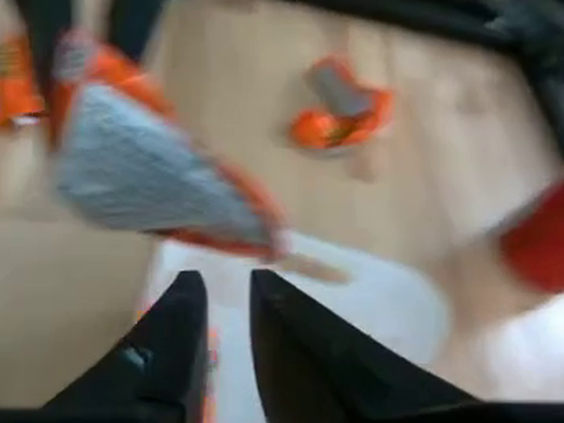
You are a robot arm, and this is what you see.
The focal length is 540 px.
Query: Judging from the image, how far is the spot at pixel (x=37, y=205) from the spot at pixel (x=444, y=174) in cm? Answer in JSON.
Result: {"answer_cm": 31.0}
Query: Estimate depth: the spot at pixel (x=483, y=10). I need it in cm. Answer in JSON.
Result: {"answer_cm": 58.7}
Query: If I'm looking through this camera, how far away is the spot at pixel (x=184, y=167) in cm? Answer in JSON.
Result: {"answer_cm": 10.3}
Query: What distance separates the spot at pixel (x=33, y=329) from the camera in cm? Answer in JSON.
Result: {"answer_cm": 26.6}
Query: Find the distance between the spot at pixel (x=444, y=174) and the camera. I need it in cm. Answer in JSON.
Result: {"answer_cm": 45.3}
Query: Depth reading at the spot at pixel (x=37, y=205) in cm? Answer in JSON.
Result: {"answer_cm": 30.5}
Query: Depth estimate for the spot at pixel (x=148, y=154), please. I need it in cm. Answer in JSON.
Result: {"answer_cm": 10.1}
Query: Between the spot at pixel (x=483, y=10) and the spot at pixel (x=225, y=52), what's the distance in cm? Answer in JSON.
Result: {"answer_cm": 29.6}
